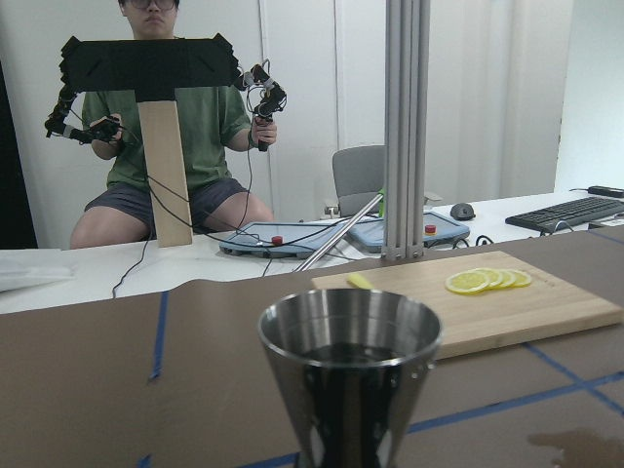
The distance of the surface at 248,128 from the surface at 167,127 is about 0.50m.
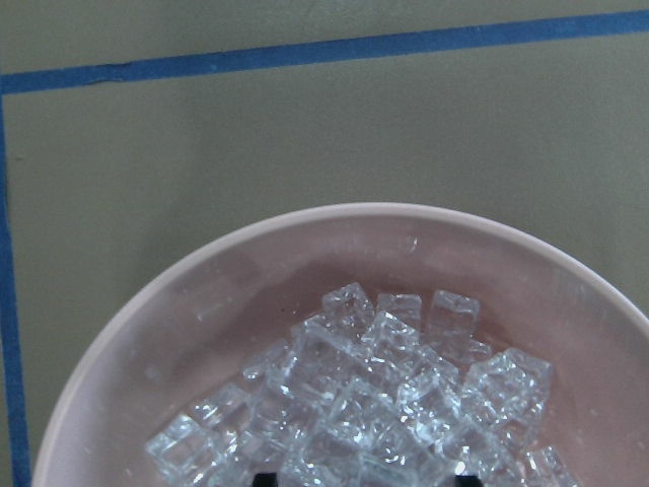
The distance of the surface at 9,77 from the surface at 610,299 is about 0.28m.
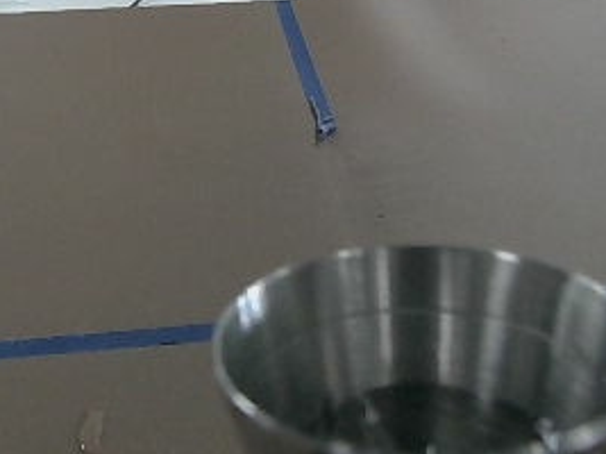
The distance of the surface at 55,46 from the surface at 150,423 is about 0.37m.
